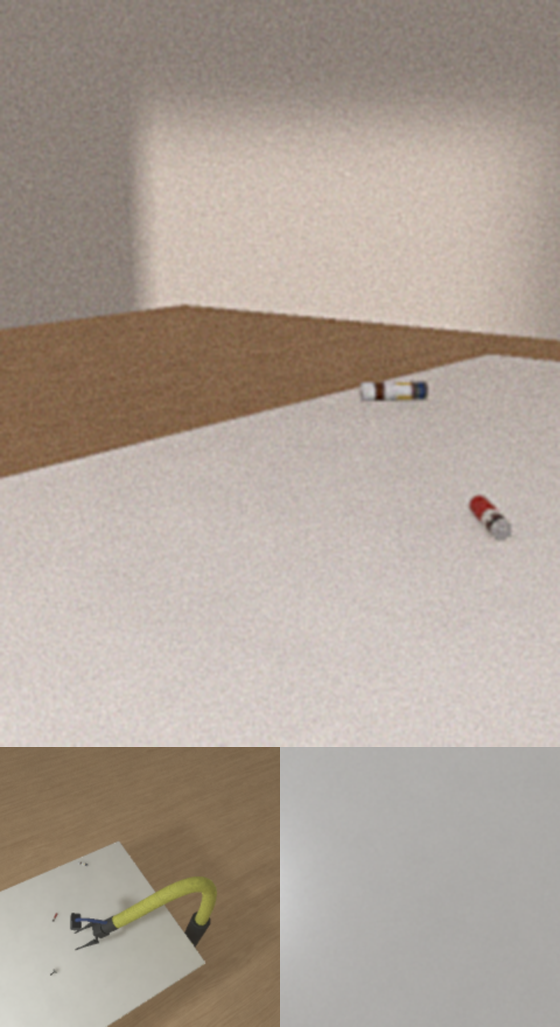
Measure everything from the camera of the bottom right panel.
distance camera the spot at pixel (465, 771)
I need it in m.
0.258

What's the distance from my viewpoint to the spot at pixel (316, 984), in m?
0.208

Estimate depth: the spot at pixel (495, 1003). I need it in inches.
7.9

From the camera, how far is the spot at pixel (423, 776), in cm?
25.7

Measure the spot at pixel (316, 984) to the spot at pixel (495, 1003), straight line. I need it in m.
0.064

